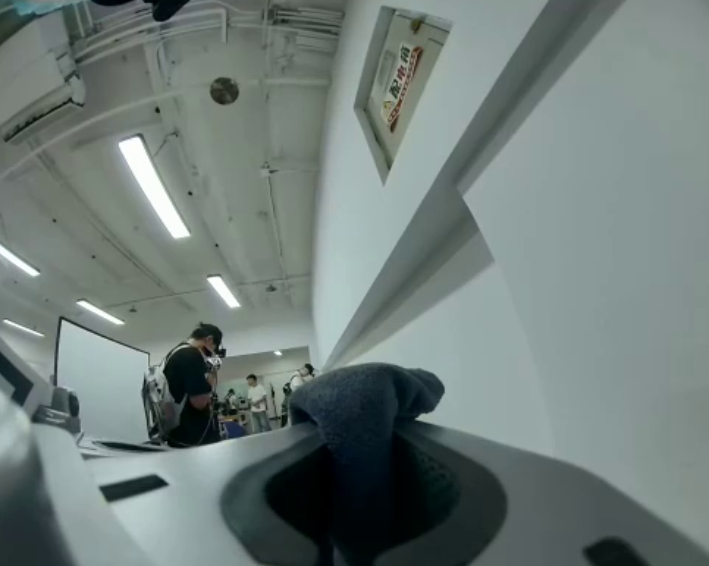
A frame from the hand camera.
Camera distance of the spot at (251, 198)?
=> Looks like 2.405 meters.
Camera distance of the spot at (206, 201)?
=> Looks like 2.272 meters.
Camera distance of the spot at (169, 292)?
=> Looks like 3.582 meters.
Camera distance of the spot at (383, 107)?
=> Looks like 0.692 meters.
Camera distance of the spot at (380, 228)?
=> Looks like 0.720 meters.
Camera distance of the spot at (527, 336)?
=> Looks like 0.293 meters.
